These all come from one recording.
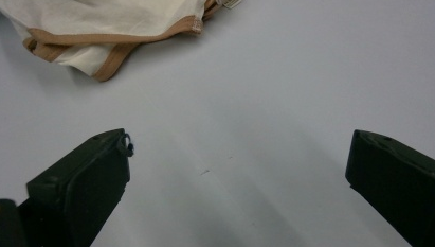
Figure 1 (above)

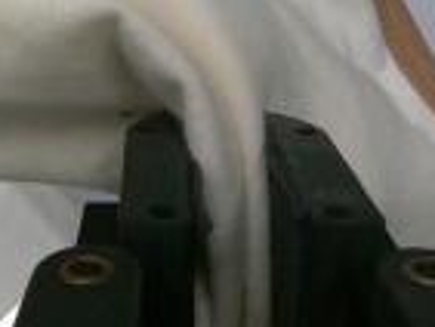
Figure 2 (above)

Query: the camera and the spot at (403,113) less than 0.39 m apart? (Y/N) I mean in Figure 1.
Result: Y
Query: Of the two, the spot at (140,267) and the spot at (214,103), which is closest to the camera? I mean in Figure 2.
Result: The spot at (140,267) is nearer the lens.
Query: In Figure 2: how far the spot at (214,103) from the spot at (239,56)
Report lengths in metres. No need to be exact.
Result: ~0.01 m
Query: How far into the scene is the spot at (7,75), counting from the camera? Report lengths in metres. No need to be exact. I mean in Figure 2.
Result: Maybe 0.10 m.
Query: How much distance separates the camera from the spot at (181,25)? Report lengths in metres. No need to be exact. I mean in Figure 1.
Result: It's 0.20 m away.
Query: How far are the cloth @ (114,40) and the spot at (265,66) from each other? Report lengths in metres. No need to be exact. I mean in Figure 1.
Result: approx 0.13 m
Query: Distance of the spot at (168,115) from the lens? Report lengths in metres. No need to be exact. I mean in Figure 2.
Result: The camera is 0.11 m from the spot at (168,115).
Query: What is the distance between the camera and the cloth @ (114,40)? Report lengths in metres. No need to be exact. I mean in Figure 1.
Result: About 0.19 m from the camera.
